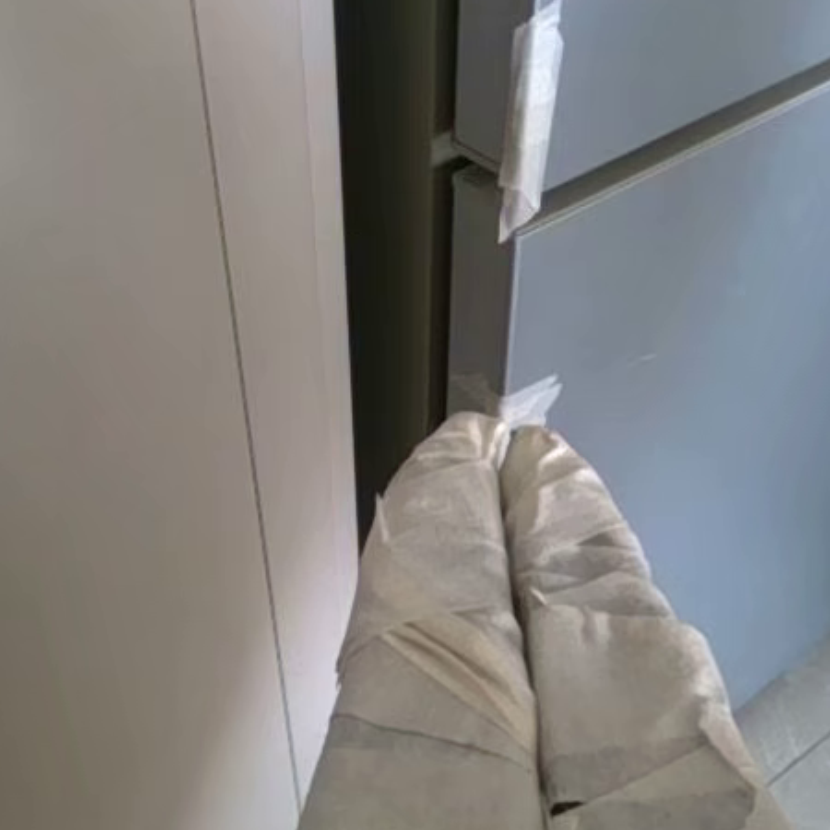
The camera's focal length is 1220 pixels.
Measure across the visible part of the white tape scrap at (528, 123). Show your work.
Physical size ~ 9.5 cm
Edges: (518, 225), (541, 9)
Size in the image = sqrt((541 - 518)**2 + (225 - 9)**2) = 217 px
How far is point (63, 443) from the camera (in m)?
0.557
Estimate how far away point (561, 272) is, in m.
0.576
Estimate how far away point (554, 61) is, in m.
0.488
